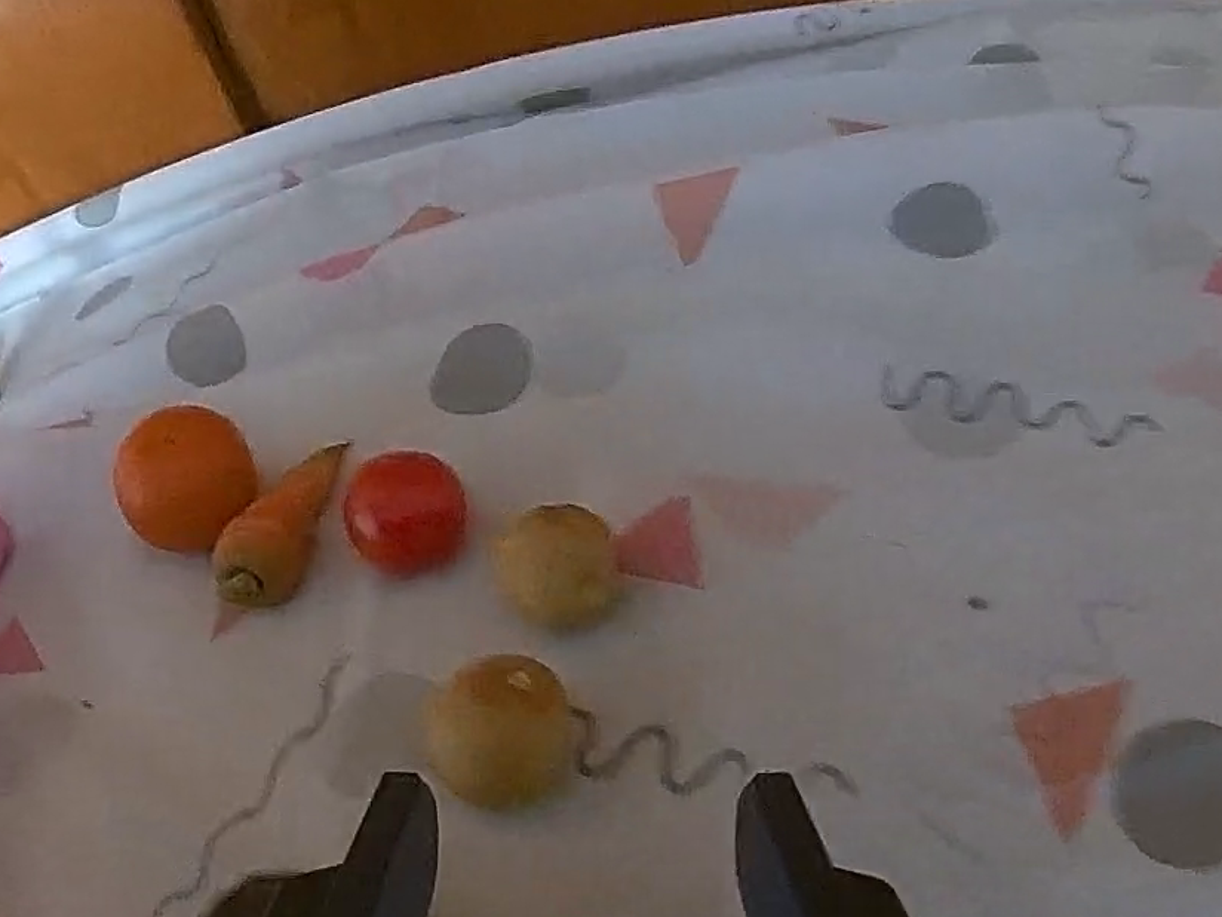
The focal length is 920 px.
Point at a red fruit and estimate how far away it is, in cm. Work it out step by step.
Location: (401, 511)
Edges: (343, 514), (467, 514)
Apparent span = 467 - 343 = 124 px
Physical span ≈ 2.9 cm
Depth = focal length · physical span / apparent span = 920 · 2.9 / 124 = 21.5 cm
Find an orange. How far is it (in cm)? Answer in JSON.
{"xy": [187, 471], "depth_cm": 21.6}
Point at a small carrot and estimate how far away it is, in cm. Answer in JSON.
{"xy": [270, 543], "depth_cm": 20.8}
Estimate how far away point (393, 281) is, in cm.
26.3
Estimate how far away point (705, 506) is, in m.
0.20
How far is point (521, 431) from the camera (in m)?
0.23
